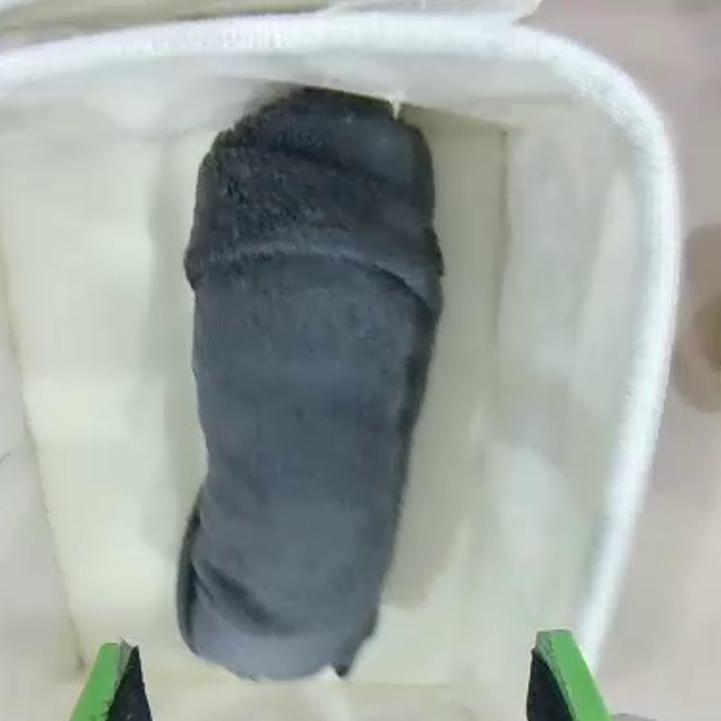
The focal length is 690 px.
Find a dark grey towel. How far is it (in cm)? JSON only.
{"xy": [309, 355], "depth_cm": 19.2}
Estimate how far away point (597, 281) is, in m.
0.144
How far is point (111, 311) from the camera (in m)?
0.260
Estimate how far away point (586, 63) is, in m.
0.100
